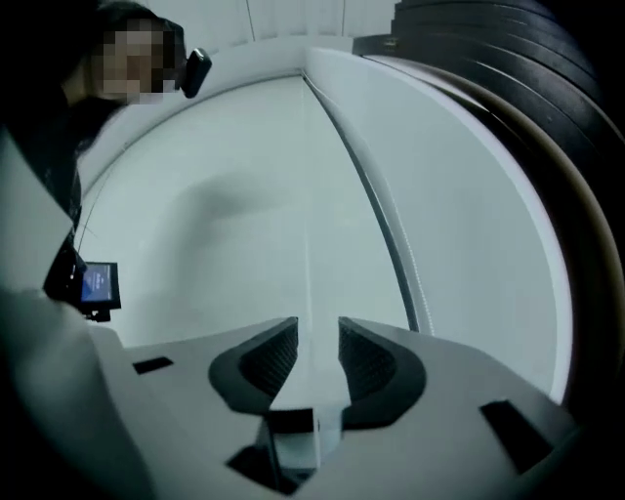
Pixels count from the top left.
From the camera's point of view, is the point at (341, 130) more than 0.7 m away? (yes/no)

No.

